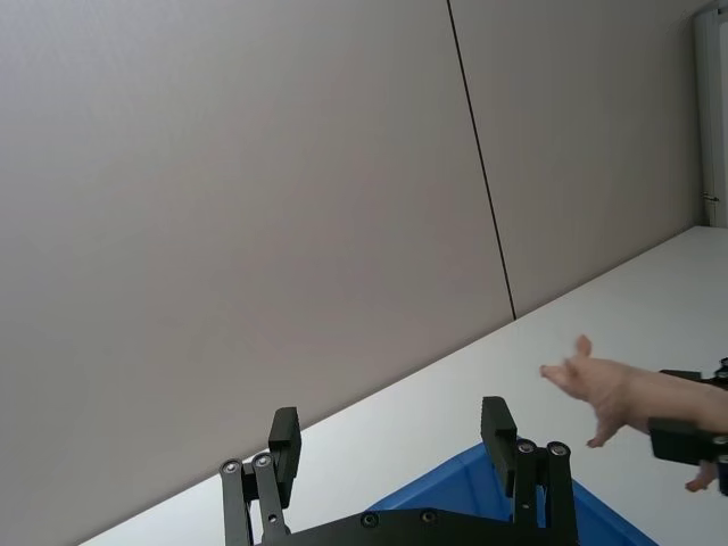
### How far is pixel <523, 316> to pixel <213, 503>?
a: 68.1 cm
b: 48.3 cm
b

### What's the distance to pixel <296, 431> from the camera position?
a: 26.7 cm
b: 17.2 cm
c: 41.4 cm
b

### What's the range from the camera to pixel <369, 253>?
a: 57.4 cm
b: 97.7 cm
a

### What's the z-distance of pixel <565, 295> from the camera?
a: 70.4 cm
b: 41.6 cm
a

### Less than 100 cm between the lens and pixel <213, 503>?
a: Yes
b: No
a

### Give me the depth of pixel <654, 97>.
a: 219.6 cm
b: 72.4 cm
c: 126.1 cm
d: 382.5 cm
b

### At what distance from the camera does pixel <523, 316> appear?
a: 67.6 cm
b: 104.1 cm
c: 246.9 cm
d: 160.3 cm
a

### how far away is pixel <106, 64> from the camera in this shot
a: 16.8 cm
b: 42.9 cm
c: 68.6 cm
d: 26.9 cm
b

